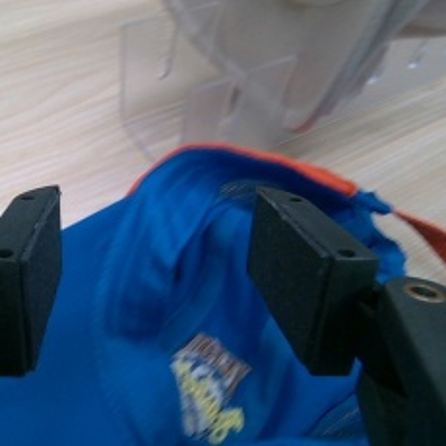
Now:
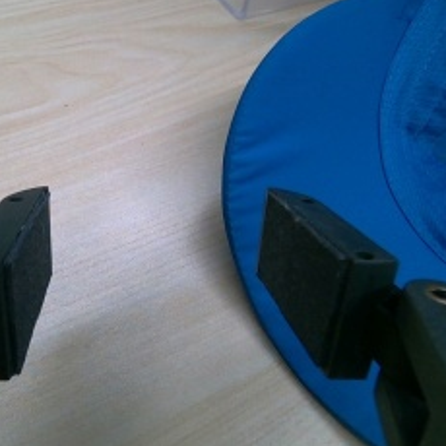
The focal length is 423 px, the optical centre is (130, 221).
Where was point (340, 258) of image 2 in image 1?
on the gripper
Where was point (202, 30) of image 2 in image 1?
hidden
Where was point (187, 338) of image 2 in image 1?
out of view
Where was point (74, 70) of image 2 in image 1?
hidden
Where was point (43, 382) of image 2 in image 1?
out of view
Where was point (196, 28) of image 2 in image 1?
hidden
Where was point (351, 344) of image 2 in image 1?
on the gripper
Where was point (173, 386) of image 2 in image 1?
out of view
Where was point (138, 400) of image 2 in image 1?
out of view
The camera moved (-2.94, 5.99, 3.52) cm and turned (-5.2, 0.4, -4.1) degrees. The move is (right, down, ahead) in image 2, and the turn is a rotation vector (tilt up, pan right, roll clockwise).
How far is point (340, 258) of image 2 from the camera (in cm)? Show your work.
Match in image 1: it moves with the camera, so can't triangulate
Depth ≈ 7.3 cm
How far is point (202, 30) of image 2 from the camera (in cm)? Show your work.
Match in image 1: hidden, so can't triangulate
Depth ≈ 20.4 cm
